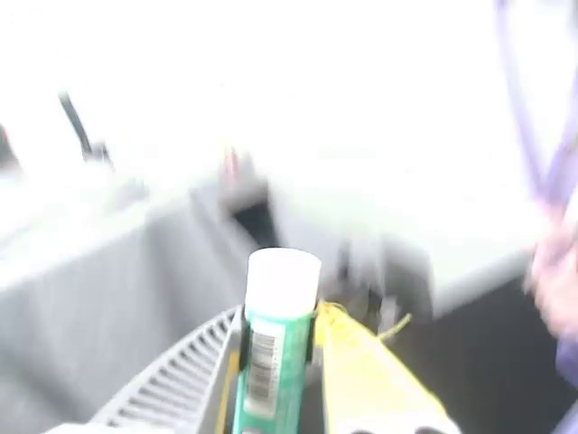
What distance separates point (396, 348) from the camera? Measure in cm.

Roughly 46.8 centimetres.

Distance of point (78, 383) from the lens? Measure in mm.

Roughly 521 millimetres from the viewpoint.

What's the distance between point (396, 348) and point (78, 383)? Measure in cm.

Roughly 39.5 centimetres.

